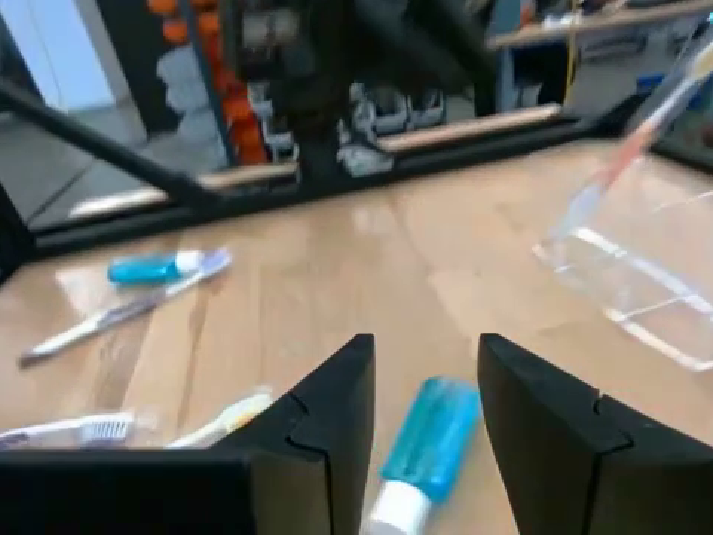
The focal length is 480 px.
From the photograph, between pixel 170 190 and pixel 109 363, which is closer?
pixel 109 363

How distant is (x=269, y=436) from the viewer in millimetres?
62

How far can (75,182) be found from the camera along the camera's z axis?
134.65 inches

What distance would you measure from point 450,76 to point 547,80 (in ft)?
8.178

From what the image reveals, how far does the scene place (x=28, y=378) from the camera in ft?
1.211

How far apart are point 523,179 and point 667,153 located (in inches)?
6.14

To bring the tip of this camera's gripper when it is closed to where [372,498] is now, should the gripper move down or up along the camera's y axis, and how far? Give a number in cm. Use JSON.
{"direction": "down", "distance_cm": 9.4}

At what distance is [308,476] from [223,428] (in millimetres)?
260

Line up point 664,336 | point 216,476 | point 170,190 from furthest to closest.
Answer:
point 170,190 > point 664,336 > point 216,476

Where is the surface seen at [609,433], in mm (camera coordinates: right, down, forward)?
(33, 22, 60)

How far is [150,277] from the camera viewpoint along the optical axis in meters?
0.460

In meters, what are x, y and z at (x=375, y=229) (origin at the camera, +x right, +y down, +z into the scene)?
(0.019, -0.038, 0.482)

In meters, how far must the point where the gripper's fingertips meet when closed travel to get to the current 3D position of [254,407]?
0.213

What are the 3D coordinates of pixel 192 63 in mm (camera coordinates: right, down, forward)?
(-799, -999, 2381)

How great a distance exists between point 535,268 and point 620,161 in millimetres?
99

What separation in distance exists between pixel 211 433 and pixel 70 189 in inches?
141.62

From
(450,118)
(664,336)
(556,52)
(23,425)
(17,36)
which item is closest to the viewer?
(664,336)

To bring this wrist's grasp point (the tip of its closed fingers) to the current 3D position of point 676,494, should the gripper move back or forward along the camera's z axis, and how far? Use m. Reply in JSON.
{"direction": "back", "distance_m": 0.065}

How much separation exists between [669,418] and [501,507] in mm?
103

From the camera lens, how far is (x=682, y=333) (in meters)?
0.287

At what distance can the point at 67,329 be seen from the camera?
0.421 meters

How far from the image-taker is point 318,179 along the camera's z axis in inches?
22.24

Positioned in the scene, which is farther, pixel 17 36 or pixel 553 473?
pixel 17 36

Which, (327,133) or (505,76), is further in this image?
(505,76)

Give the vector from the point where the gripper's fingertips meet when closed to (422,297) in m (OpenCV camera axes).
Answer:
(0.035, 0.004, 0.260)

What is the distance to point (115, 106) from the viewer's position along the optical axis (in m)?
4.371

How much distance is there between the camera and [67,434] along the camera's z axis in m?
0.310
